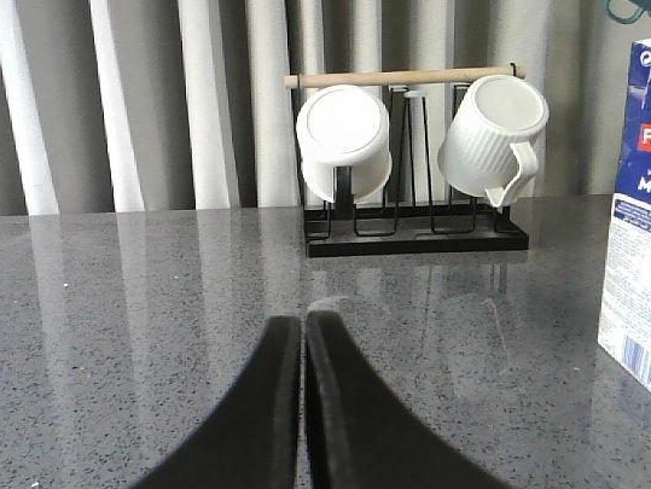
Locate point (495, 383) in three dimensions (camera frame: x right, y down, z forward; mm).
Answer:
(106, 86, 381)

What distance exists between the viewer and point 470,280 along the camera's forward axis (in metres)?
0.535

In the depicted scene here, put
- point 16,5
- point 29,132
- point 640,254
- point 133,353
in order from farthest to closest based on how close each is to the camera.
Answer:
point 29,132, point 16,5, point 133,353, point 640,254

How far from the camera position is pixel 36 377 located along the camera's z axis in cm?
40.1

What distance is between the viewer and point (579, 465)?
1.022 feet

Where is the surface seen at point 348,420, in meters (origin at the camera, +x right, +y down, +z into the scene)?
(0.003, 0.022, 0.077)

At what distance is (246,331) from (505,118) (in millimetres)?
295

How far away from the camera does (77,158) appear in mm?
780

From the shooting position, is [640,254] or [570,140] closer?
[640,254]

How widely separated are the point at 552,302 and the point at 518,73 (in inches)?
9.82

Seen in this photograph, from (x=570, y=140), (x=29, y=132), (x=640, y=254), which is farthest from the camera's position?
(x=570, y=140)

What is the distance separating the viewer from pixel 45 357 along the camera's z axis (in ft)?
1.393

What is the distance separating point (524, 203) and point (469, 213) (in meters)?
0.102

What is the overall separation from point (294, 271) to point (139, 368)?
0.634ft

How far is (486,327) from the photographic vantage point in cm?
44.9

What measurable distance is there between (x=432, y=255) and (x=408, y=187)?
225 mm

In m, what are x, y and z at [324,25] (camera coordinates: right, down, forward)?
(-0.001, -0.270, 0.718)

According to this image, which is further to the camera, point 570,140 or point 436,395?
point 570,140

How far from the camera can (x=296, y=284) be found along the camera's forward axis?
0.536 meters

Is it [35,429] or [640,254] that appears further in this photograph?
[640,254]

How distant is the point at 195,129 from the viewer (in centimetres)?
74.9

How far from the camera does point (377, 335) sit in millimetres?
443

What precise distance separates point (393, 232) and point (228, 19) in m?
0.347
